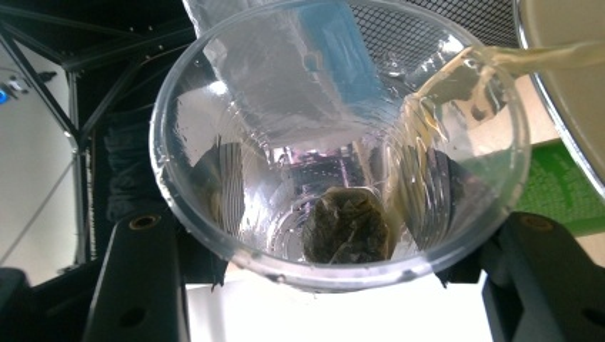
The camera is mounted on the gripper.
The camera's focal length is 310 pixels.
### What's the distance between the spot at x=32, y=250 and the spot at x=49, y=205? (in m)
Roughly 0.21 meters.

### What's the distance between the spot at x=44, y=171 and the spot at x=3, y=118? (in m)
Roughly 0.39 meters.

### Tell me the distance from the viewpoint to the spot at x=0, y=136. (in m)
Roughly 1.54 meters.

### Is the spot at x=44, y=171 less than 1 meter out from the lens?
No.

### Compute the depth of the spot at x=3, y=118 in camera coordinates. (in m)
Roughly 1.55 meters.

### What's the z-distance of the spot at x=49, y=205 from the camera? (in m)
Roughly 1.42 meters.

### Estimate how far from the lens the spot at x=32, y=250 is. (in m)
Roughly 1.40 meters.

